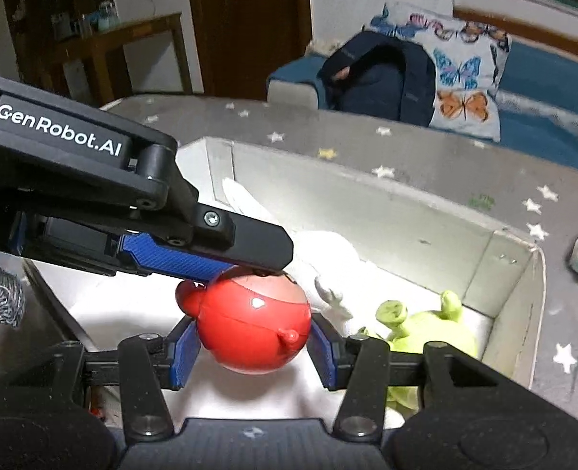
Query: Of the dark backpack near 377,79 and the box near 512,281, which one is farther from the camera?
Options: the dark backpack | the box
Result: the dark backpack
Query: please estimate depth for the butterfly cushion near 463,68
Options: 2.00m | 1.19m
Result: 1.19m
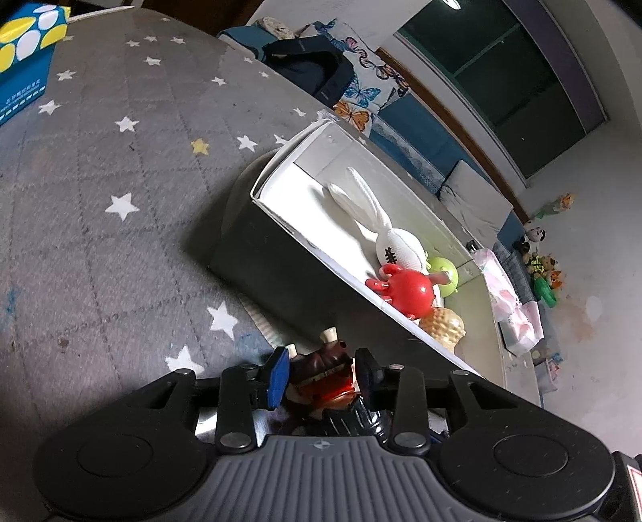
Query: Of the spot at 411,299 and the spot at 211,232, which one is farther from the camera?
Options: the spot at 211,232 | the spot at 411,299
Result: the spot at 411,299
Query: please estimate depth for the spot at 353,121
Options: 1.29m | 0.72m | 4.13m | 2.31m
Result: 1.29m
